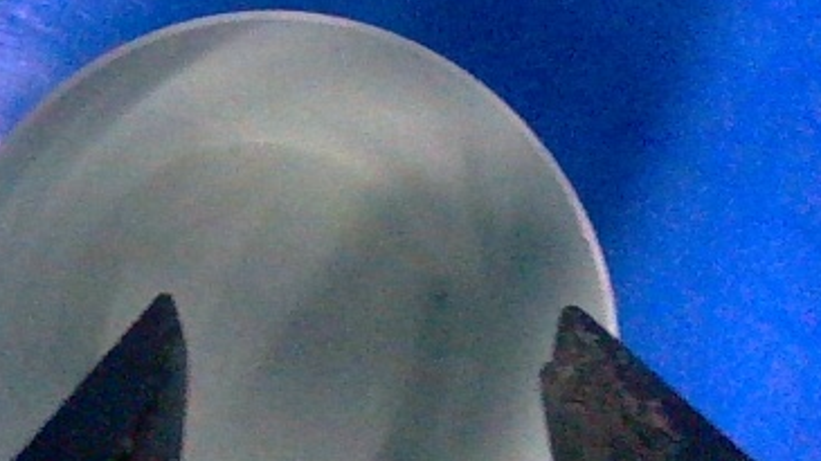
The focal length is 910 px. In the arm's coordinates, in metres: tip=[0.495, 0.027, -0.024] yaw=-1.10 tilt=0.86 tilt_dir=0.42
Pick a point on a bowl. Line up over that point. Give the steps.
Bowl: pixel (248, 309)
Spot straight below the gripper: (308, 378)
Gap right in the image ≈ -0.013 m
Gap up in the image ≈ 0.014 m
Image right, in the arm's axes = (cos(yaw), sin(yaw)) = (cos(-1.10), sin(-1.10)) = (0.454, -0.891)
Image up, in the arm's axes = (-sin(yaw), cos(yaw)) = (0.891, 0.454)
Move = gap right * image right + gap up * image up = -0.013 * (0.454, -0.891) + 0.014 * (0.891, 0.454) = (0.007, 0.018) m
New position = tip + move = (0.495, 0.027) + (0.007, 0.018) = (0.502, 0.045) m
Length of the move = sqrt(0.007^2 + 0.018^2) = 0.019 m
Already lined up (within 0.02 m)? 0.019 < 0.02, so yes
